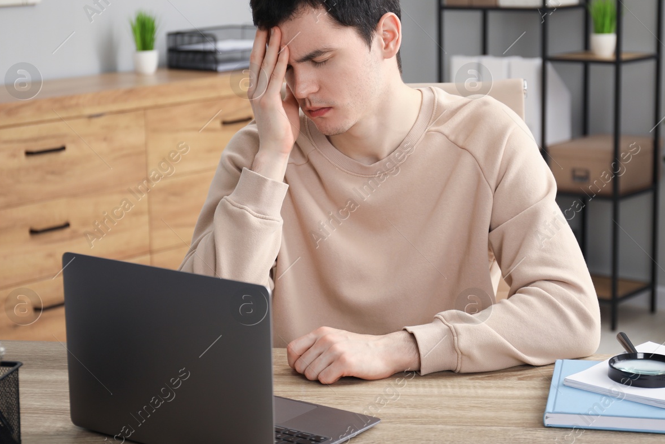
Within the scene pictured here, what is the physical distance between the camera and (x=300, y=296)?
1.67m

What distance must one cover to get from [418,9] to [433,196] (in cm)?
282

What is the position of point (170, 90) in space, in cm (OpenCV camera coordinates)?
(-57, -46, 322)

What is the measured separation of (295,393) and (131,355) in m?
0.26

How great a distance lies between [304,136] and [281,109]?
0.11m

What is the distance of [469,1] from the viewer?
3.79m

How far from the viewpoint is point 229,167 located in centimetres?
165

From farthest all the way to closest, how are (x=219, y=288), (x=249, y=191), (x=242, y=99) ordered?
(x=242, y=99)
(x=249, y=191)
(x=219, y=288)

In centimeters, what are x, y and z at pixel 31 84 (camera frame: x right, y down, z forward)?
(-104, -48, 319)

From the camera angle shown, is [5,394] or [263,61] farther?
[263,61]

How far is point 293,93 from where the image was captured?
1.64 meters

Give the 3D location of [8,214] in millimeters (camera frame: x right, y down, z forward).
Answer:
(-996, -22, 2848)

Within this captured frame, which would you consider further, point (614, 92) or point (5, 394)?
point (614, 92)

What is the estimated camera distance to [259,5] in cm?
156

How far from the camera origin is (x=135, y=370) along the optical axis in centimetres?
107

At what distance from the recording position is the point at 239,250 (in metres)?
1.54

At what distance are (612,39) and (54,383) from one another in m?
2.81

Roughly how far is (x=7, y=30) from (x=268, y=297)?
2724mm

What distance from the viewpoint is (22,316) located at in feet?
9.66

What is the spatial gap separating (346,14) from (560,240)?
0.52 m

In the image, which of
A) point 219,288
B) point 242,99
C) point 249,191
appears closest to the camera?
point 219,288

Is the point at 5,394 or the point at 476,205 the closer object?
the point at 5,394

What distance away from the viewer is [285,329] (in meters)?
1.65
